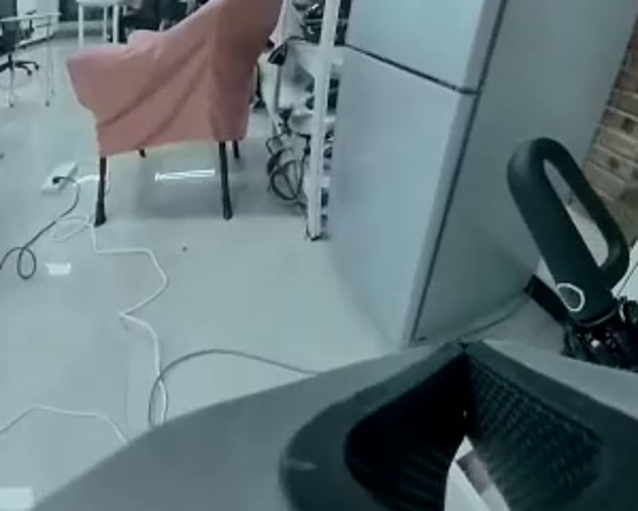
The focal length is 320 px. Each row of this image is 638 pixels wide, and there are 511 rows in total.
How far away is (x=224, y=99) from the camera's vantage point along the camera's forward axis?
42.66 inches

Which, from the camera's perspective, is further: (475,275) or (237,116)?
(237,116)

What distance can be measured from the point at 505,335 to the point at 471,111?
71.5 centimetres

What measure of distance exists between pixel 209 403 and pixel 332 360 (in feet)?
0.994

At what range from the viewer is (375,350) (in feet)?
2.828

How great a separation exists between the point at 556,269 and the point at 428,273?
52.4 cm

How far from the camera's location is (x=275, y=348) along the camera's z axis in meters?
0.879

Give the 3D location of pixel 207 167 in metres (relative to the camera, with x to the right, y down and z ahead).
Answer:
(-0.560, -0.407, 1.621)

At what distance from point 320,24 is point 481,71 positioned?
3.686 ft

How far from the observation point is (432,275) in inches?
26.79

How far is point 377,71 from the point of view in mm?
615

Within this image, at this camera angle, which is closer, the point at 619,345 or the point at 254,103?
the point at 619,345

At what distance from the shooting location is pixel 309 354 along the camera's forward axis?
0.863 m

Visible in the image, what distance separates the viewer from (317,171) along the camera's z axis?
1062 mm

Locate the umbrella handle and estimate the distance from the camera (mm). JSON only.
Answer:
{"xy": [564, 213], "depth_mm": 149}

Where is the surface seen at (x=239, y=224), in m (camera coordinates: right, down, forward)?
(-0.300, -0.110, 1.280)

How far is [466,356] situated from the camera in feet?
0.321

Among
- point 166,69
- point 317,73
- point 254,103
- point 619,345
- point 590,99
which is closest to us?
point 619,345
